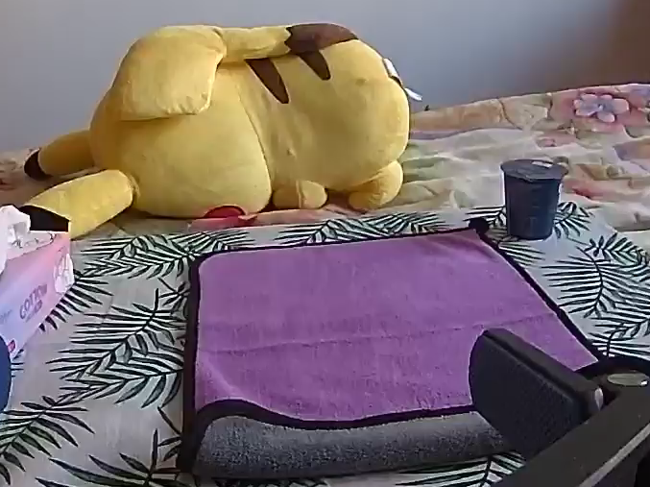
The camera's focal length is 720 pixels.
Confirm or deny: the yellow plush toy is wider than 130 millimetres.
Answer: Yes.
What does the yellow plush toy measure lengthwise?
Answer: 376 millimetres.
Of the two, the leaf-print cloth and the dark blue cup, which one is farther back?
Answer: The dark blue cup.
Please determine how far apart the dark blue cup at column 532, row 199 and the tissue box at column 4, row 288 are.
Answer: 477 millimetres.
Depth to the yellow plush toy, please.
Answer: 821 millimetres.
depth of the purple towel
Answer: 507 millimetres.
